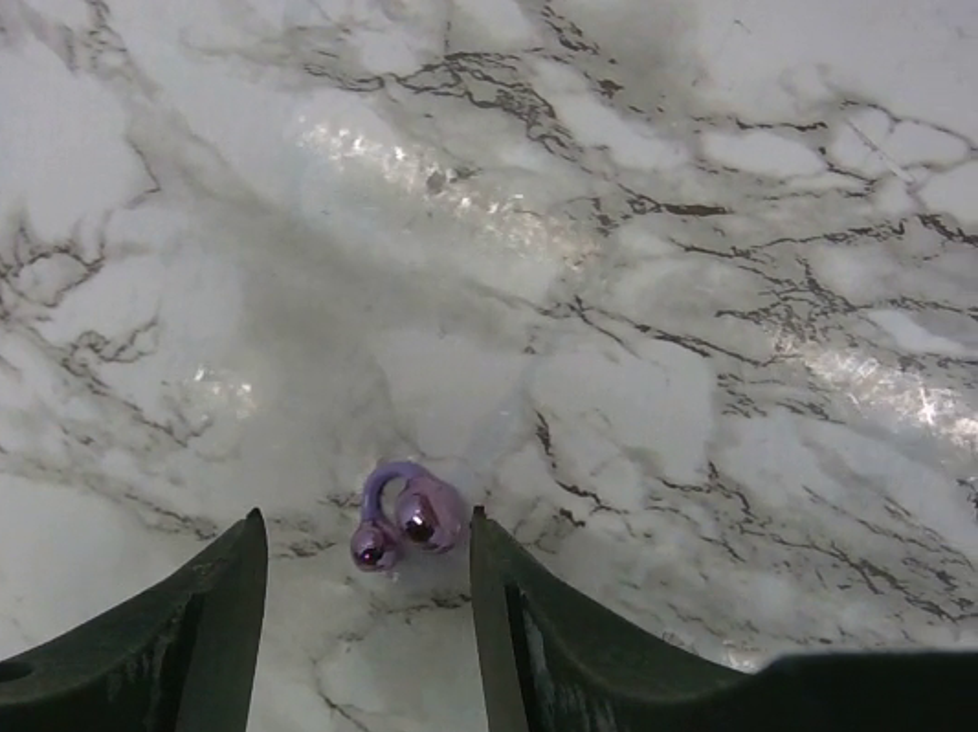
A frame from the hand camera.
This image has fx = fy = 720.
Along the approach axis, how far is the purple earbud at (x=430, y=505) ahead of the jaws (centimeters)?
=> 1.8 cm
